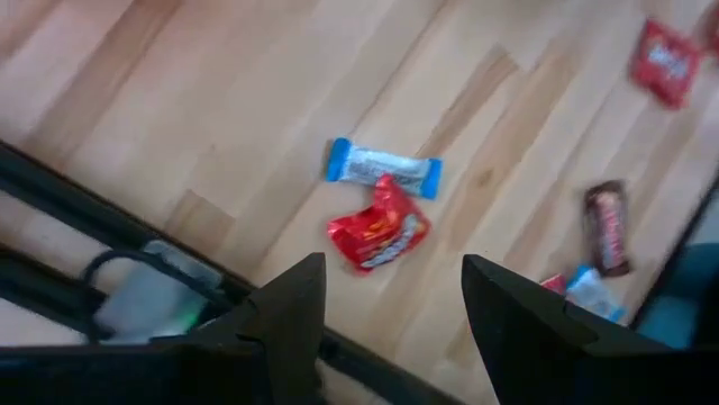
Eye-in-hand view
Centering the claw on the red candy seen at 665,69 means moving it 11.7 in to the right and 2.4 in up.
Comparing the dark brown candy seen at 604,197 with the red wrapper seen at 373,235, the fingertips are nearer to the red wrapper.
The axial distance from the jaws to the red candy seen at 665,69 is 11.6 in.
